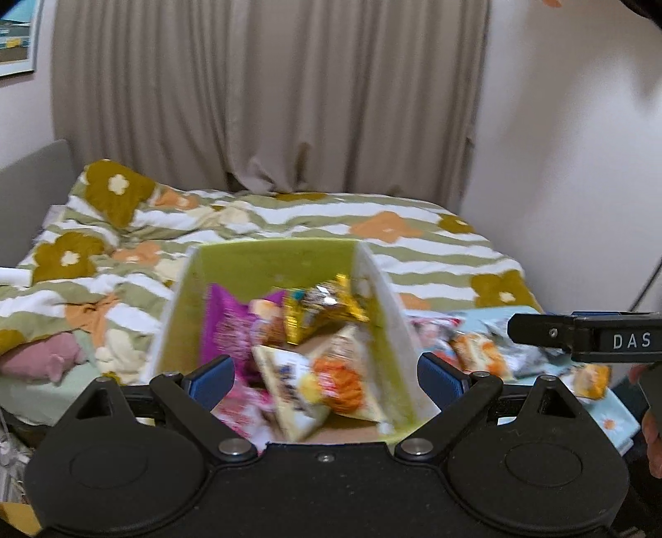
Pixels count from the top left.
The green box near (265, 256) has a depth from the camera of 17.2 in.
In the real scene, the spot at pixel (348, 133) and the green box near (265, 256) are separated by 45.1 in, point to point.
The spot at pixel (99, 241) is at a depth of 32.7 in.
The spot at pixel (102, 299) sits 25.9 in from the camera.
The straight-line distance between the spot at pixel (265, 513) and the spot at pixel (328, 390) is 10.3 in.
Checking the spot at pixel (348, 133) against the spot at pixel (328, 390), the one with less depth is the spot at pixel (328, 390).
